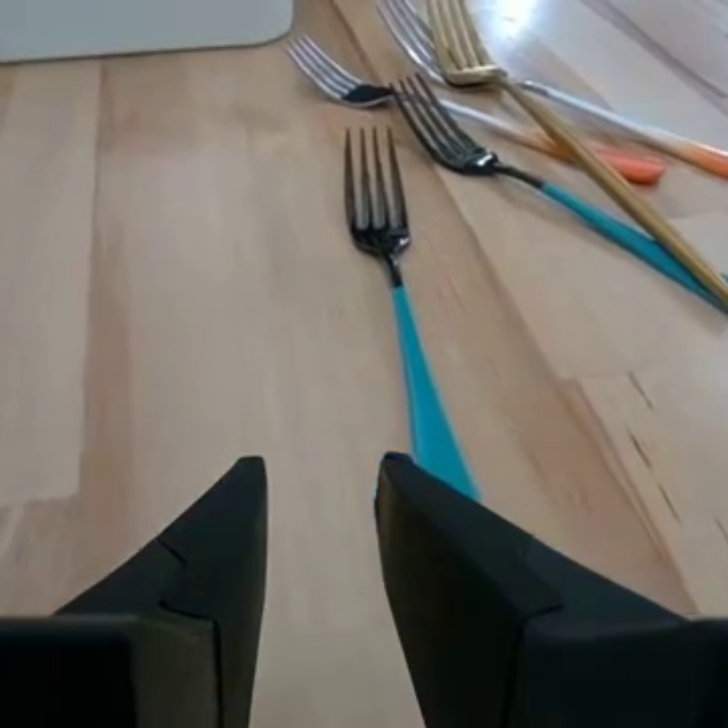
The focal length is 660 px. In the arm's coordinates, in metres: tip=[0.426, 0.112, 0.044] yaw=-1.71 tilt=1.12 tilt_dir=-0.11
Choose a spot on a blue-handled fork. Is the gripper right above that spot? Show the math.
Blue-handled fork: pixel (405, 316)
Where the gripper would land: (330, 617)
Error right in the image: about 0.030 m
Error up in the image: about 0.095 m
Image right, in the arm's axes = (cos(yaw), sin(yaw)) = (cos(-1.71), sin(-1.71)) = (-0.139, -0.990)
Image up, in the arm's axes = (-sin(yaw), cos(yaw)) = (0.990, -0.139)
Move = error right * image right + error up * image up = 0.030 * (-0.139, -0.990) + 0.095 * (0.990, -0.139) = (0.090, -0.043) m
Goal = tip + move = (0.426, 0.112) + (0.090, -0.043) = (0.516, 0.069) m
Length of the move = sqrt(0.090^2 + (-0.043)^2) = 0.100 m
Lined up (within 0.02 m)? 0.100 >= 0.02, so no
